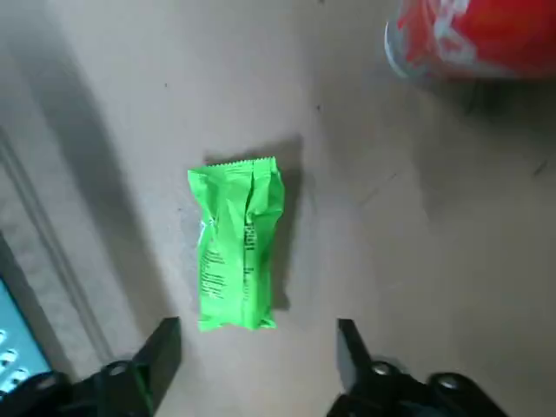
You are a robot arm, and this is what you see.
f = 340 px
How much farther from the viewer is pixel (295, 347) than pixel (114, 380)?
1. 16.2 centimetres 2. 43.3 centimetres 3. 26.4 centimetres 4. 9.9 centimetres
1
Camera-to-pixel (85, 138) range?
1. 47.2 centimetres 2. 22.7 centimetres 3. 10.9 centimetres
2
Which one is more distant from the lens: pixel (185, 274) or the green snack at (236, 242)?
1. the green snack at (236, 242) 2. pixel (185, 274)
2
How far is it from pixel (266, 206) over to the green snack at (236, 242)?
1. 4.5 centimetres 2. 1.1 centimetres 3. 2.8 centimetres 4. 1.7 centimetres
3
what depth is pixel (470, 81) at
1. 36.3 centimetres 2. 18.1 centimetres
2
